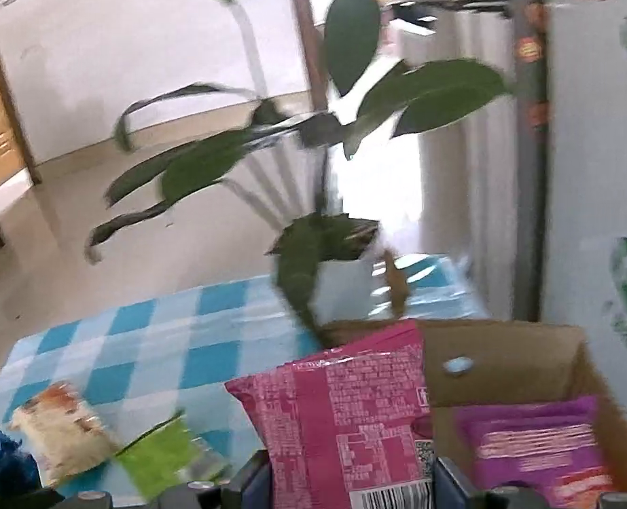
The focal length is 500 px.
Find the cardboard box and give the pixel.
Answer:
(515, 351)

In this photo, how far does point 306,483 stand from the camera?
0.396ft

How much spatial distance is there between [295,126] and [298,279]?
10.4 centimetres

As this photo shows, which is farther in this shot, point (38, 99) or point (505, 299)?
point (38, 99)

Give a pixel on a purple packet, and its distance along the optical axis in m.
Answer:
(535, 446), 0.251 m

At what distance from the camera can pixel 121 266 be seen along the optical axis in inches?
55.54

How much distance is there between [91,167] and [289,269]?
2.686m

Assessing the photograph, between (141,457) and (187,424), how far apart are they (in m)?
0.053

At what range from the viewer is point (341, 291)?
43.5 centimetres

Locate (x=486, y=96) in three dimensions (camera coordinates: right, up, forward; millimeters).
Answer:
(124, 122, 349)

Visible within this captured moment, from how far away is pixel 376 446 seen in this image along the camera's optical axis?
0.125 m

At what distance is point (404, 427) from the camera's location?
0.128m

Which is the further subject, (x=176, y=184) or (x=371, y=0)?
(x=371, y=0)

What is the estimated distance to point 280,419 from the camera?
13.2 centimetres

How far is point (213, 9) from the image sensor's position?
235.0 cm

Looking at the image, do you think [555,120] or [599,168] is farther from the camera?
[555,120]

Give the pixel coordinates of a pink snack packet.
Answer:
[345, 426]

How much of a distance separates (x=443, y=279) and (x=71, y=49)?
2.686 meters

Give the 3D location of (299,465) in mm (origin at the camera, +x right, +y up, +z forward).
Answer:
(-4, -55, 124)

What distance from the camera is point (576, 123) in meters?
0.375
